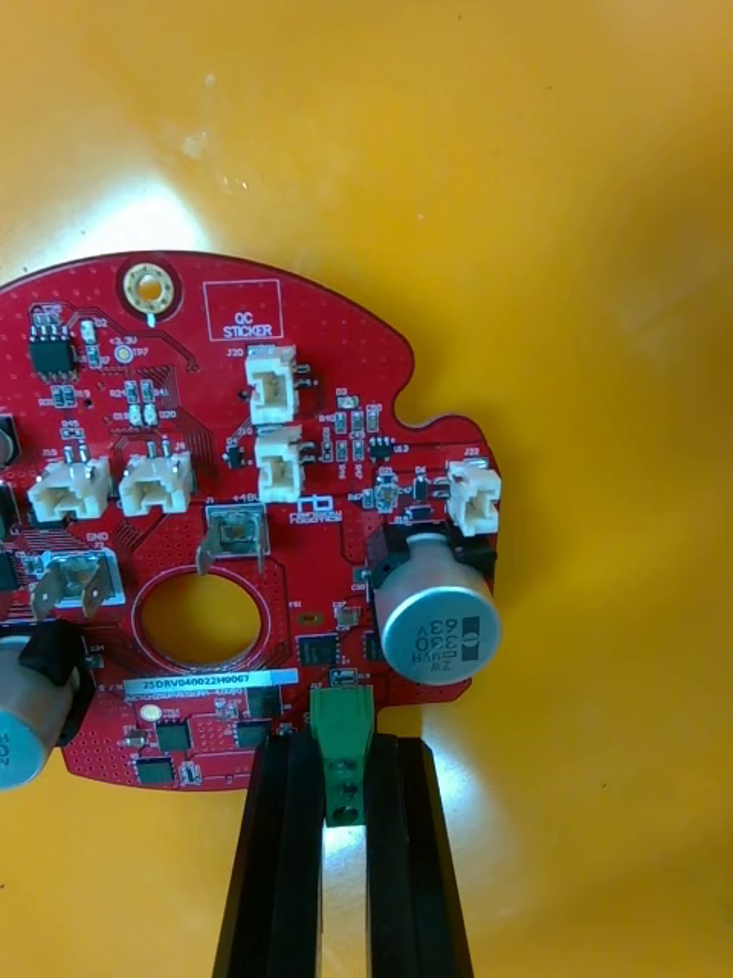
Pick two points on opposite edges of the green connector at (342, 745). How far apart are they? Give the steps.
Real size ≈ 2.3 cm
Edges: (342, 685), (342, 825)
Size in the image = 825 − 685 = 140 px
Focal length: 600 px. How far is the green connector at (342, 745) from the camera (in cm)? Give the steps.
Distance from the camera = focal length × real size ÷ size in the image = 600 × 2.3 ÷ 140 = 9.9 cm
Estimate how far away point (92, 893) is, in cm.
12.0
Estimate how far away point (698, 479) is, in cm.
9.2
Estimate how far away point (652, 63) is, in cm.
7.8
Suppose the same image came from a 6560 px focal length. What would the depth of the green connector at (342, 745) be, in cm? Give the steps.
Distance from the camera = focal length × real size ÷ size in the image = 6560 × 2.3 ÷ 140 = 107.8 cm
